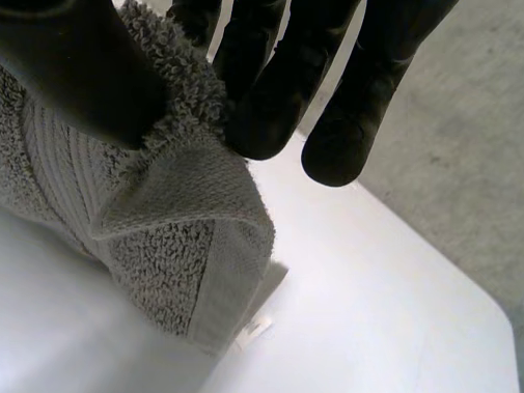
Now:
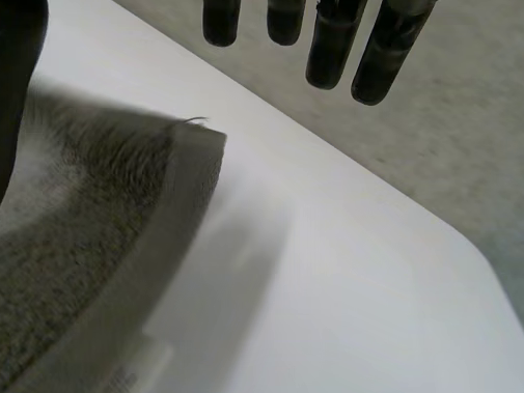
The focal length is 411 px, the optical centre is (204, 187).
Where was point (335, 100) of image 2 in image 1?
[404, 183]
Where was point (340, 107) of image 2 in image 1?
[407, 189]
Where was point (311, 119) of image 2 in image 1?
[384, 194]
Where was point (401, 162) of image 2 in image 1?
[450, 237]
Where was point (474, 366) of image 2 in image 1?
[460, 382]
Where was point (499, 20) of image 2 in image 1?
out of view
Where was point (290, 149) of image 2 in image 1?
[363, 216]
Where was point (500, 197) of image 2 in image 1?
out of view
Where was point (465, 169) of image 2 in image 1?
[502, 251]
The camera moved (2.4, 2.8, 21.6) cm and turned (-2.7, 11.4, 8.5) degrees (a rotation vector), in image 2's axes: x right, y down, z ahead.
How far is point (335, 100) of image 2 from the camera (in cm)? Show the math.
Match in image 1: (404, 183)
Lens distortion: small
Corrected for the turn = (404, 183) rotated by (2.7, -11.4, -8.5) degrees = (307, 143)
Parallax in y = 143 - 100 = 43 px
Pixels from centre = 143 - 187 = -44 px
Depth = (focal length · move down - pixels from centre · move ahead) / parallax = (411 · 2.8 - (-44) · 21.6) / 43 = (1150.8 - (-950.4)) / 43 = 2101.2 / 43 = 48.9 cm
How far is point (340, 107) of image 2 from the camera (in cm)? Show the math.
Match in image 1: (407, 189)
Lens distortion: small
Corrected for the turn = (407, 189) rotated by (2.7, -11.4, -8.5) degrees = (311, 148)
Parallax in y = 148 - 107 = 41 px
Pixels from centre = 148 - 187 = -39 px
Depth = (focal length · move down - pixels from centre · move ahead) / parallax = (411 · 2.8 - (-39) · 21.6) / 41 = (1150.8 - (-842.4)) / 41 = 1993.2 / 41 = 48.6 cm
